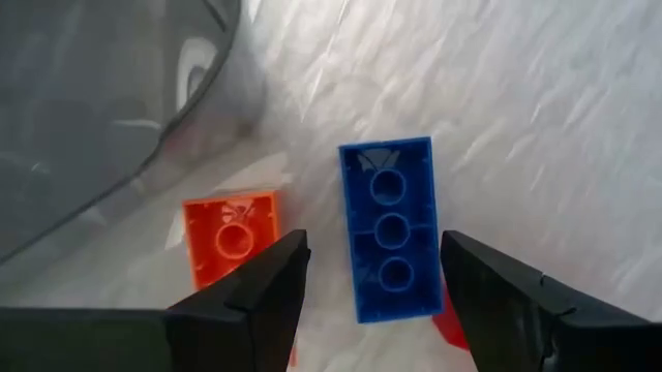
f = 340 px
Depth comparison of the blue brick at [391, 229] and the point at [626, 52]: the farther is the point at [626, 52].
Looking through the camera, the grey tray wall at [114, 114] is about 5.2 inches away.
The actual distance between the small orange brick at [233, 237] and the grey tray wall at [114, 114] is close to 2.7 inches.
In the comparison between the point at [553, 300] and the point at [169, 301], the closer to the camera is the point at [553, 300].
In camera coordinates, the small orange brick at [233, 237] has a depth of 5.1 inches.
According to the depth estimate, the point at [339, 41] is 5.3 inches from the camera.
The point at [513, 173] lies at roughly 5.6 inches from the camera.
